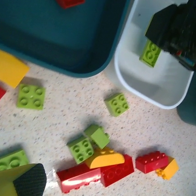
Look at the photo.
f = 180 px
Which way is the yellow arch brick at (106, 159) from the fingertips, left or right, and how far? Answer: Left: 0.033 meters.
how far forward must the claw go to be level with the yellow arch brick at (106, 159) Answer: 0.151 meters.
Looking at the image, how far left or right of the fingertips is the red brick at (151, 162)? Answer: Right: 0.048 meters.
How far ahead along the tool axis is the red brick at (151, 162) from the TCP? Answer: 0.193 meters.
